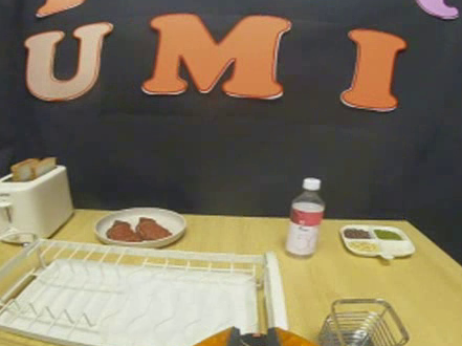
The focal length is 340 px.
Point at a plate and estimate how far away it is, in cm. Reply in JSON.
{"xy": [130, 214], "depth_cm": 78.1}
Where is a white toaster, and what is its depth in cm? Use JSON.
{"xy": [31, 209], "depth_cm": 58.2}
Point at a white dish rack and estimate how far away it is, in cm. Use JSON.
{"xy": [121, 301], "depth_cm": 47.9}
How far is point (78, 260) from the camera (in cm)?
57.2
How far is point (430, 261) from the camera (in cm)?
65.6
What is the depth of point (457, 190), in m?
0.85
